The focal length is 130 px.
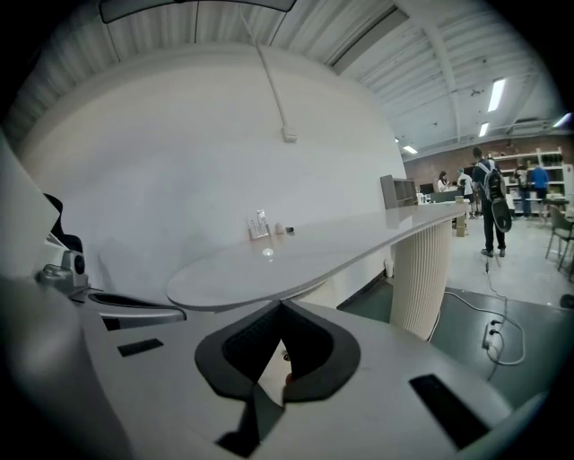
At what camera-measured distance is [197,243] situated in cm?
56.1

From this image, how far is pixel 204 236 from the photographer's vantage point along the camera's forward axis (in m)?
0.575

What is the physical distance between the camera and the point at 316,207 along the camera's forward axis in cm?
81.7

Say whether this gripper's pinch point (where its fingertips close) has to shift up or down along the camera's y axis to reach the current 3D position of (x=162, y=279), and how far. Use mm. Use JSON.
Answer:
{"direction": "down", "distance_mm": 175}

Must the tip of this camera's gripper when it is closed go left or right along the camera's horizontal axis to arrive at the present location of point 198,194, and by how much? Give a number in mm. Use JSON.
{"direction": "left", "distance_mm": 399}

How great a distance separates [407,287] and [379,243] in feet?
1.714

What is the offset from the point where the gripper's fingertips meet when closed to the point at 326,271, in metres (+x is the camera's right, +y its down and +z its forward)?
(0.063, 0.002, 0.068)

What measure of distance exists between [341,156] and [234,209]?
2.824 ft

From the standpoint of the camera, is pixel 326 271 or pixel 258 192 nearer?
pixel 326 271

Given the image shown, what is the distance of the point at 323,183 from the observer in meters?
0.838

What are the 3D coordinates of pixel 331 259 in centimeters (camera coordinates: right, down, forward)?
(7.5, 4.6, 21.4)

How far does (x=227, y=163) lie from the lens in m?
0.605

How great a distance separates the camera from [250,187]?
0.657 meters

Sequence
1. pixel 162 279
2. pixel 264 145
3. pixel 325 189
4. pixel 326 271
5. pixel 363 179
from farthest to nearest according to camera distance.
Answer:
pixel 363 179 → pixel 325 189 → pixel 264 145 → pixel 162 279 → pixel 326 271

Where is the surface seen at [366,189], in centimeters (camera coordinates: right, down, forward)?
(69.3, -36.1, 103.5)

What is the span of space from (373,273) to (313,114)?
4.748 feet

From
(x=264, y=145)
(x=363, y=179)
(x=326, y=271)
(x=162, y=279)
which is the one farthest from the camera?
(x=363, y=179)

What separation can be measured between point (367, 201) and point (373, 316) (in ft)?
2.978

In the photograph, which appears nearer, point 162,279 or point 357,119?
point 162,279

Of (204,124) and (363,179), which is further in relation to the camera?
(363,179)

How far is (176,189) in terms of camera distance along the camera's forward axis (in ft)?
1.682

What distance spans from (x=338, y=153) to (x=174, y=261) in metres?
1.231

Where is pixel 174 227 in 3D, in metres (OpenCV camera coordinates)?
(-0.507, -0.015, 0.515)

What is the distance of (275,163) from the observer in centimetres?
70.7

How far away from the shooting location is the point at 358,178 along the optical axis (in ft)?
3.250

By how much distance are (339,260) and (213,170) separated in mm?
670

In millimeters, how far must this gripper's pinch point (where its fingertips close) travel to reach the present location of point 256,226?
574
